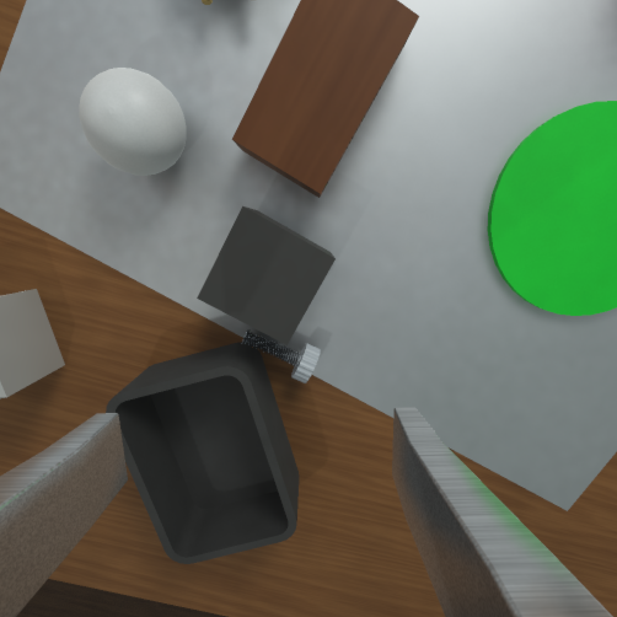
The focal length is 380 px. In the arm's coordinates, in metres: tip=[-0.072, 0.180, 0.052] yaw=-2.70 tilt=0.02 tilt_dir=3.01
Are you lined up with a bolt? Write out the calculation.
Bolt: at (298, 359)
Where the gripper would land: (282, 347)
Gap right in the image: about 0.008 m
Gap up in the image: about -0.007 m
Image right, in the arm's axes = (cos(yaw), sin(yaw)) = (cos(-2.70), sin(-2.70)) = (-0.904, -0.427)
Image up, in the arm's axes = (-sin(yaw), cos(yaw)) = (0.427, -0.904)
Move = gap right * image right + gap up * image up = 0.008 * (-0.904, -0.427) + (-0.007) * (0.427, -0.904) = (-0.010, 0.003) m
New position = tip + move = (-0.072, 0.180) + (-0.010, 0.003) = (-0.082, 0.183) m
Length of the move = sqrt((-0.010)^2 + 0.003^2) = 0.010 m
Lined up (within 0.02 m)? 0.010 < 0.02, so yes
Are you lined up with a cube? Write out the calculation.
Cube: at (266, 274)
Where the gripper would land: (282, 347)
Gap right in the image: about -0.003 m
Gap up in the image: about 0.041 m
Image right, in the arm's axes = (cos(yaw), sin(yaw)) = (cos(-2.70), sin(-2.70)) = (-0.904, -0.427)
Image up, in the arm's axes = (-sin(yaw), cos(yaw)) = (0.427, -0.904)
Move = gap right * image right + gap up * image up = -0.003 * (-0.904, -0.427) + 0.041 * (0.427, -0.904) = (0.020, -0.036) m
New position = tip + move = (-0.072, 0.180) + (0.020, -0.036) = (-0.052, 0.144) m
Length of the move = sqrt(0.020^2 + (-0.036)^2) = 0.041 m
Lined up (within 0.02 m)? 0.041 >= 0.02, so no
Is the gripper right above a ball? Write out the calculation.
Ball: at (133, 121)
Where the gripper would land: (282, 347)
Gap right in the image: about -0.050 m
Gap up in the image: about 0.099 m
Image right, in the arm's axes = (cos(yaw), sin(yaw)) = (cos(-2.70), sin(-2.70)) = (-0.904, -0.427)
Image up, in the arm's axes = (-sin(yaw), cos(yaw)) = (0.427, -0.904)
Move = gap right * image right + gap up * image up = -0.050 * (-0.904, -0.427) + 0.099 * (0.427, -0.904) = (0.087, -0.068) m
New position = tip + move = (-0.072, 0.180) + (0.087, -0.068) = (0.015, 0.112) m
Length of the move = sqrt(0.087^2 + (-0.068)^2) = 0.110 m
Lined up (within 0.02 m)? 0.110 >= 0.02, so no
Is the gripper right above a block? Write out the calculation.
Block: at (323, 78)
Where the gripper would land: (282, 347)
Gap right in the image: about 0.022 m
Gap up in the image: about 0.117 m
Image right, in the arm's axes = (cos(yaw), sin(yaw)) = (cos(-2.70), sin(-2.70)) = (-0.904, -0.427)
Image up, in the arm's axes = (-sin(yaw), cos(yaw)) = (0.427, -0.904)
Move = gap right * image right + gap up * image up = 0.022 * (-0.904, -0.427) + 0.117 * (0.427, -0.904) = (0.030, -0.115) m
New position = tip + move = (-0.072, 0.180) + (0.030, -0.115) = (-0.042, 0.065) m
Length of the move = sqrt(0.030^2 + (-0.115)^2) = 0.119 m
Lined up (within 0.02 m)? 0.119 >= 0.02, so no
